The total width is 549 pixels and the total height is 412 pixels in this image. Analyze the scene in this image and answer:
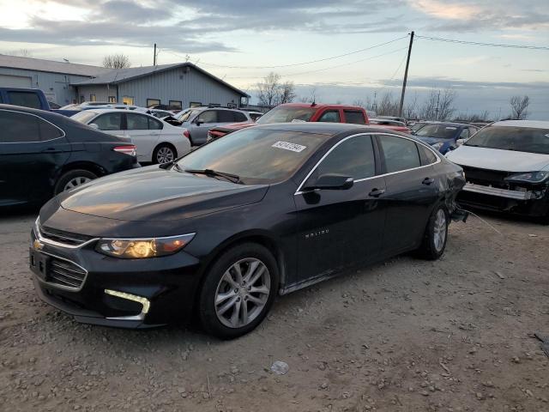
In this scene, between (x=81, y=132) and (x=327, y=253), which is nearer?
(x=327, y=253)

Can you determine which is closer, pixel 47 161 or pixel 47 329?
pixel 47 329

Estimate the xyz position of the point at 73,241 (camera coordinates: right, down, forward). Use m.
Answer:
(-1.34, 0.24, 3.10)

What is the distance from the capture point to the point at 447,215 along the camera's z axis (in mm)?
5727

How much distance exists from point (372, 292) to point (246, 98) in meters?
40.8

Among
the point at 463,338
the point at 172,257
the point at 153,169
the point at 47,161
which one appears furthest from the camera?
the point at 47,161

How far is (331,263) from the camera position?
4086 millimetres

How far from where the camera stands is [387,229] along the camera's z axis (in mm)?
4656

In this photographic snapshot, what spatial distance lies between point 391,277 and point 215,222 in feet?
8.15

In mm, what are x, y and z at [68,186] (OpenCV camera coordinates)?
(-2902, -272, 6551)

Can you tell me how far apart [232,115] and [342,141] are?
13625mm

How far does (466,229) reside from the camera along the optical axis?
7281 mm

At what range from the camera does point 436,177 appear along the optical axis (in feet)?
17.7

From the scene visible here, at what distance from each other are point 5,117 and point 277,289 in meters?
4.80

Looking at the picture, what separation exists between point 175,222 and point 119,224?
364mm

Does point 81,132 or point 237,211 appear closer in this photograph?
point 237,211

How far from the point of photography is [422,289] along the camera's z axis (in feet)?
15.4

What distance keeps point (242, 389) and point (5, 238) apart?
4020 millimetres

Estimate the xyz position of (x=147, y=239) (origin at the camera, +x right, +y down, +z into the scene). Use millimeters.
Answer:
(-823, 219, 3010)

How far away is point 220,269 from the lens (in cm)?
321

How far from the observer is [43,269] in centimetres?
322

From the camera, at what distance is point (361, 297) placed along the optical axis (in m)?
4.39

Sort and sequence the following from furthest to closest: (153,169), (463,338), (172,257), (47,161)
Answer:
(47,161)
(153,169)
(463,338)
(172,257)
